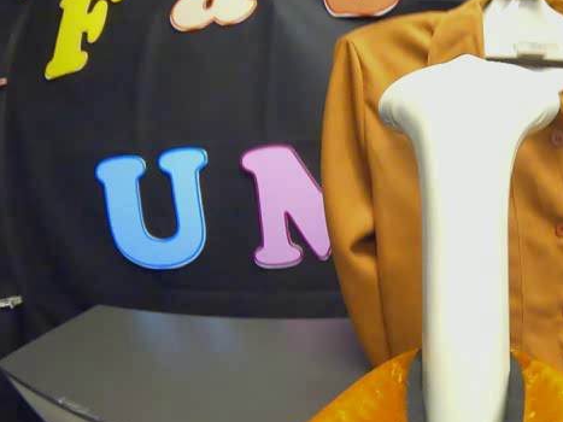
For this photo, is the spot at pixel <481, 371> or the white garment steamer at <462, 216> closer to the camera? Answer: The spot at pixel <481, 371>, it seems.
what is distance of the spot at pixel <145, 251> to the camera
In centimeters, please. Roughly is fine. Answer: Close to 97 cm.
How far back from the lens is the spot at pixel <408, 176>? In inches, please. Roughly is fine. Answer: Estimated at 14 in.
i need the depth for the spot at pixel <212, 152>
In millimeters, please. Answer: The camera is 929 mm from the spot at pixel <212, 152>.
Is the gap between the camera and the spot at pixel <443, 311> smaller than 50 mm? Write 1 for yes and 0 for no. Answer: 0
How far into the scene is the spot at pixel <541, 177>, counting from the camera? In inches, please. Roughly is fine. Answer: Around 12 in.
